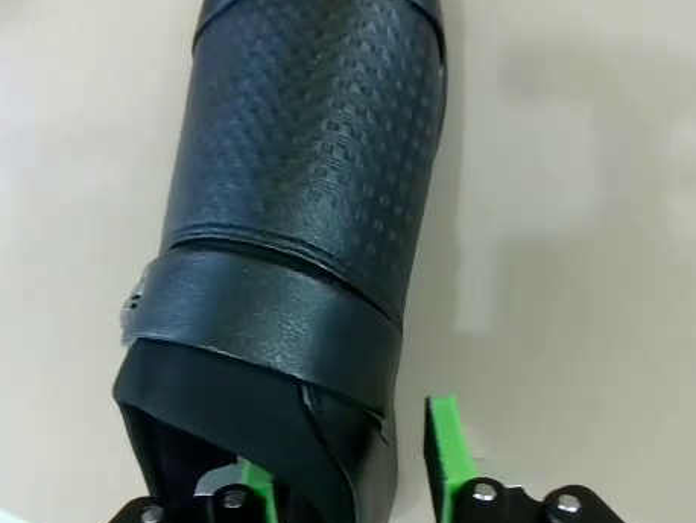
**Question:** Tell me how far into the scene the spot at x=98, y=12 sits, measured from the camera. Give it in cm. Leave out the unit.
**Answer:** 20.5

**Question:** How far apart, point to point, are the spot at x=452, y=239 and the spot at x=164, y=306? Give it in cm. Leave out the unit.
**Answer:** 10.6

**Question:** So how far away from us is the spot at x=164, y=306 in this picture? Give it in cm. Leave out the unit.
**Answer:** 10.5

